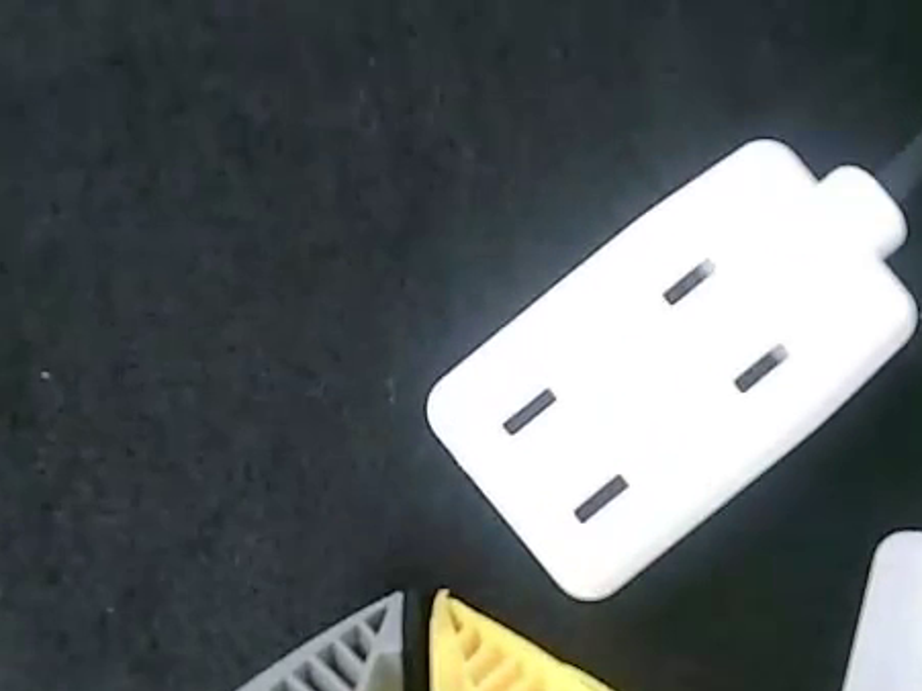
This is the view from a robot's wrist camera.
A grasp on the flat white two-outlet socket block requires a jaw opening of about 1.1 inches.
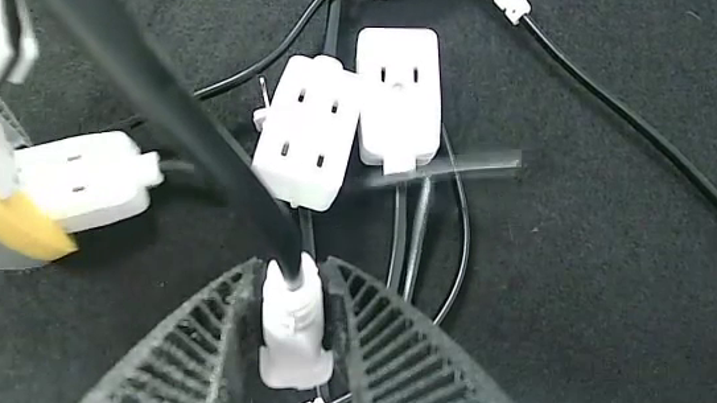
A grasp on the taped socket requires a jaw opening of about 1.1 inches.
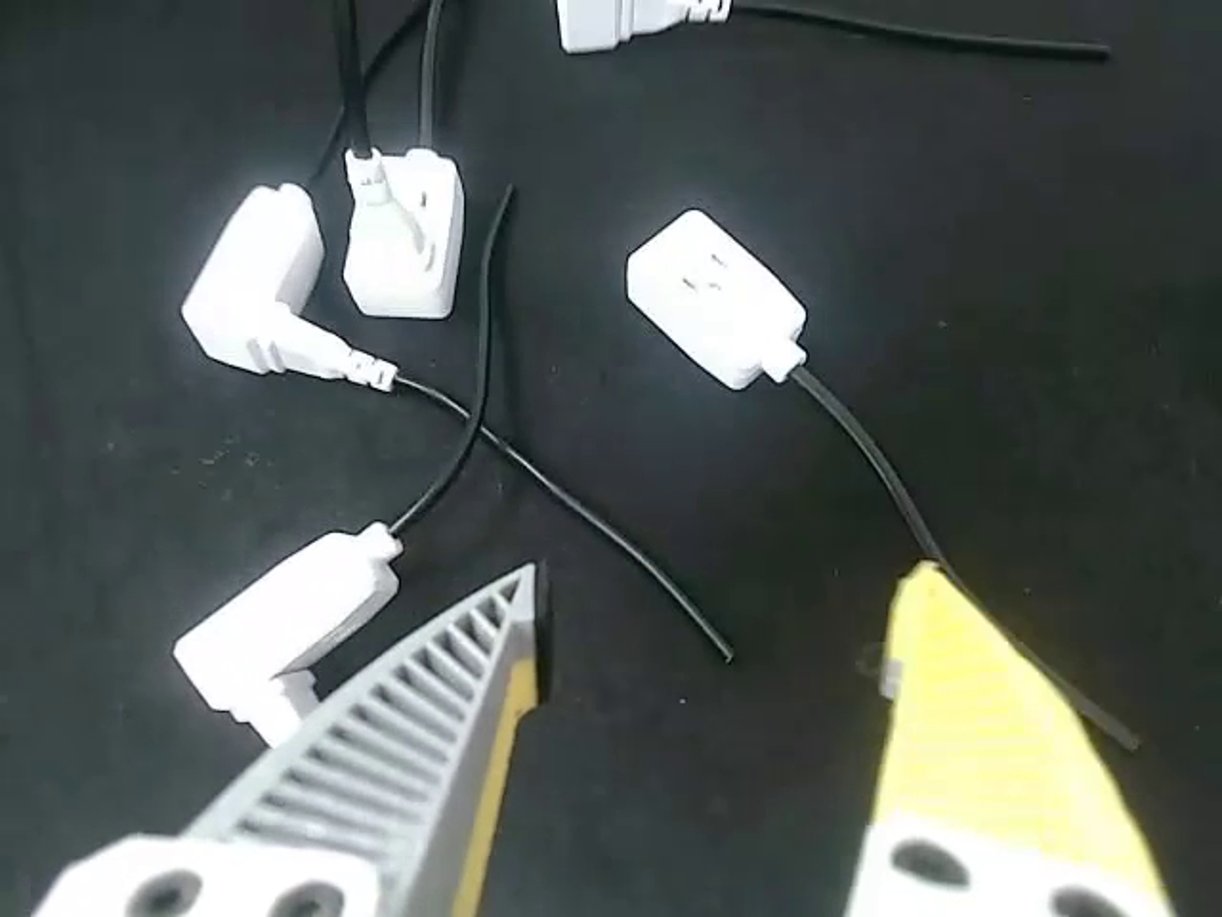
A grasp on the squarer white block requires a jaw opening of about 1.3 inches.
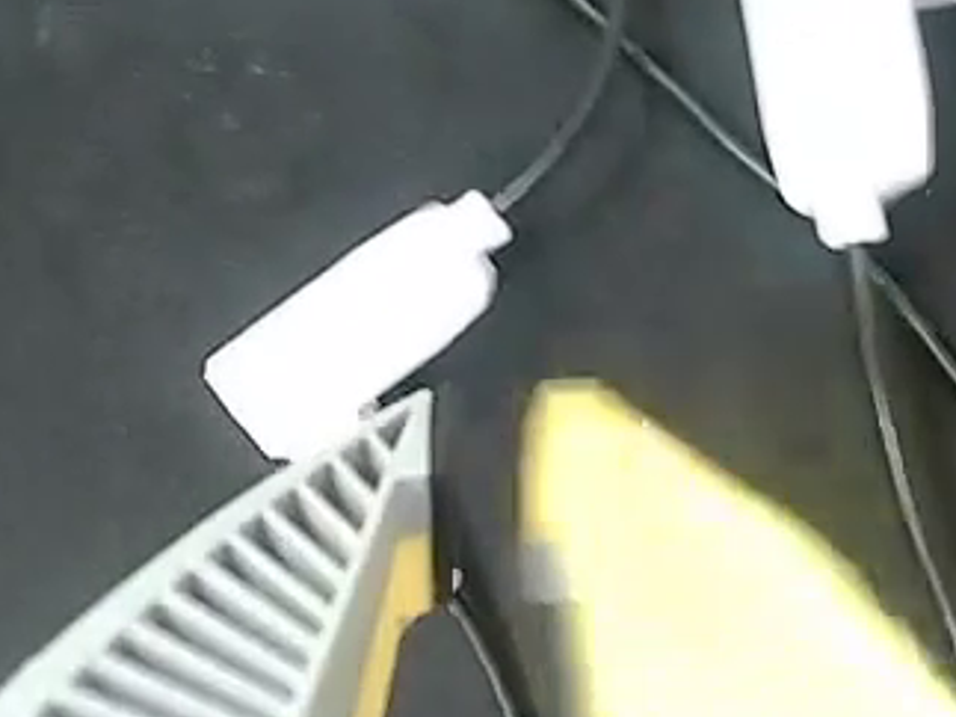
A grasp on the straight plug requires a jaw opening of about 0.9 inches.
